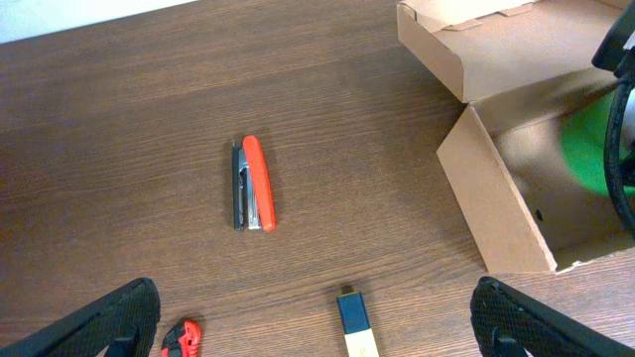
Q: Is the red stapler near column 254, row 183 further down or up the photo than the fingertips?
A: up
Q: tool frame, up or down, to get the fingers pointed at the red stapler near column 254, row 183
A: down
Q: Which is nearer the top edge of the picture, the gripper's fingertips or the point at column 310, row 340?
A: the gripper's fingertips
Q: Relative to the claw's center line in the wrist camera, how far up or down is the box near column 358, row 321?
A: 175mm down
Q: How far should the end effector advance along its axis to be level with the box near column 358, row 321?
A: about 136mm
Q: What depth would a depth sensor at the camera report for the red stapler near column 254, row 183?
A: about 338mm
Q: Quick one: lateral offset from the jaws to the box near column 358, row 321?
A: 37mm right
